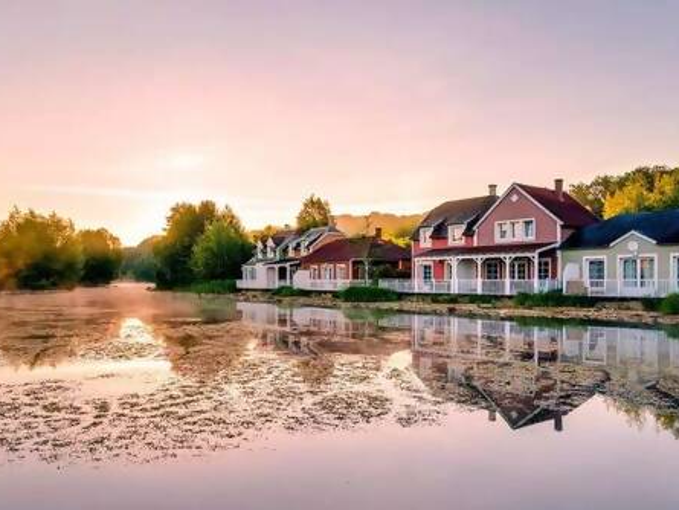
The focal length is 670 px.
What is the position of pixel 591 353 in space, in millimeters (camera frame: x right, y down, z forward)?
(6727, 2634, 18123)

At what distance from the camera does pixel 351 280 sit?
51.3m

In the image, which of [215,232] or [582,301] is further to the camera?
[215,232]

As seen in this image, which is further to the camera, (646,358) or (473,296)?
(473,296)

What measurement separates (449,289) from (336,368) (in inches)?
1021

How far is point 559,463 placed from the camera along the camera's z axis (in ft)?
27.7

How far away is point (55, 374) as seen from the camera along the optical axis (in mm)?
14802

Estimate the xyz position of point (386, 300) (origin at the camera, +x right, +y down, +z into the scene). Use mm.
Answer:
(3043, 2909, 43333)

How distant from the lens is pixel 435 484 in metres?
7.64

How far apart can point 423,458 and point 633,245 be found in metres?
28.2

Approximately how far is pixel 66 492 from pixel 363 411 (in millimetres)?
5224

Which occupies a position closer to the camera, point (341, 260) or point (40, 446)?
point (40, 446)

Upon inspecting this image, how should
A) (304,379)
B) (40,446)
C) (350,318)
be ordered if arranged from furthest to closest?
(350,318) > (304,379) > (40,446)

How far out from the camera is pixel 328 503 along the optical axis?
704 centimetres

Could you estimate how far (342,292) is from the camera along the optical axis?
153ft

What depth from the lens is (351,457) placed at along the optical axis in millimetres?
8571

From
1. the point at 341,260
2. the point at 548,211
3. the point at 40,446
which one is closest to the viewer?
the point at 40,446

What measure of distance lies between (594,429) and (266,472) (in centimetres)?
514

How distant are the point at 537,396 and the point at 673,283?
867 inches

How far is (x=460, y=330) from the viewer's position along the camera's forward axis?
25.5 m

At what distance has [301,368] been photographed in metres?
15.9

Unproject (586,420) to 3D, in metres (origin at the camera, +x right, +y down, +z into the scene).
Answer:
(3.88, 2.60, 10.65)

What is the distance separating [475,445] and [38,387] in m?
8.84
